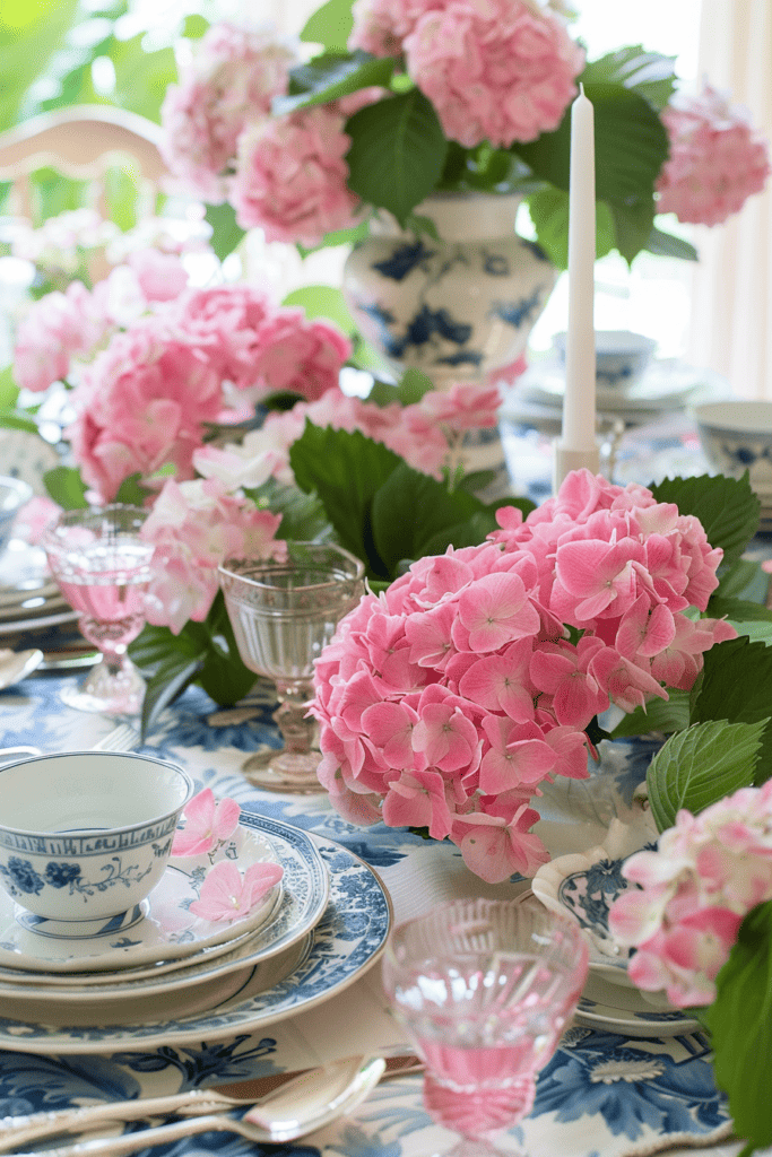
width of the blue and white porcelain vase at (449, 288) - 19.1 centimetres
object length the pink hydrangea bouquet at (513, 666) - 25.5 centimetres
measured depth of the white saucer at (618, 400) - 200.9 centimetres
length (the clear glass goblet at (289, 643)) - 16.6 centimetres
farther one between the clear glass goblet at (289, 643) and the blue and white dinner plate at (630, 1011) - the clear glass goblet
